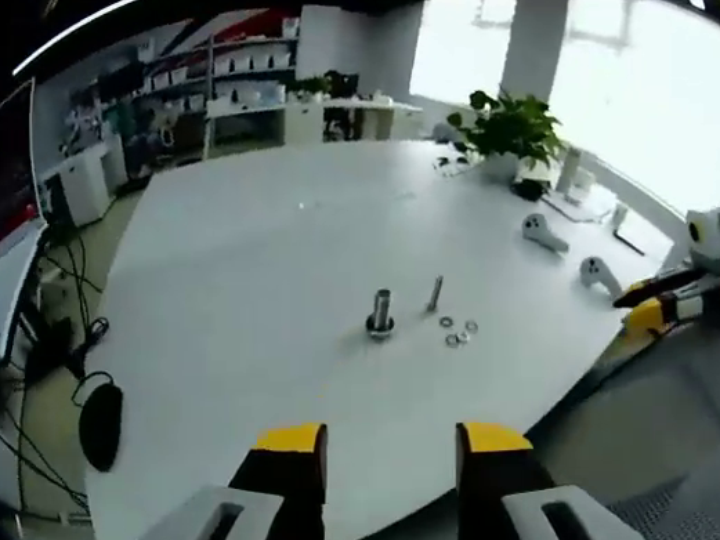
The surface at [371, 448] and the surface at [521, 287] are 0.383 meters apart.
Looking through the camera, the surface at [377, 152] is about 1.071 meters away.
Judging by eye, the surface at [340, 94] is 3.372 meters from the camera.
The estimated depth of the surface at [521, 287] from the camera is 0.467 meters.
Weighing the surface at [191, 196] against the surface at [408, 156] for camera distance, the nearer is the surface at [191, 196].
The depth offset of the surface at [319, 120] relative to the surface at [371, 448] is 2.522 meters.
